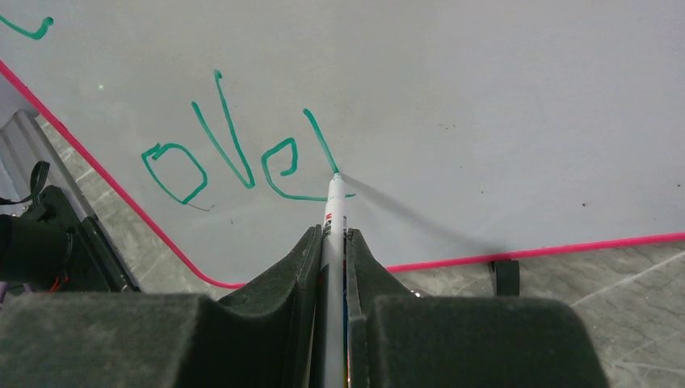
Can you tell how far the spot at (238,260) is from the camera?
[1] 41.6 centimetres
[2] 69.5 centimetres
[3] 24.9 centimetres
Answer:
3
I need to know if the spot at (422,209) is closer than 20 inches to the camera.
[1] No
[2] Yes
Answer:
2
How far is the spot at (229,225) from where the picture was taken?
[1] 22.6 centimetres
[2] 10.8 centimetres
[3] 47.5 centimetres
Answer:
1
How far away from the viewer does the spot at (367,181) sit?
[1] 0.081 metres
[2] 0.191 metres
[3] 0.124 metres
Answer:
2
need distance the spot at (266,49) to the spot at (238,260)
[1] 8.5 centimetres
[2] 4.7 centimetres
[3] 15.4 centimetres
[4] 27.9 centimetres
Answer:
3
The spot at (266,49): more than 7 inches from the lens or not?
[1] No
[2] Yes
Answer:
1
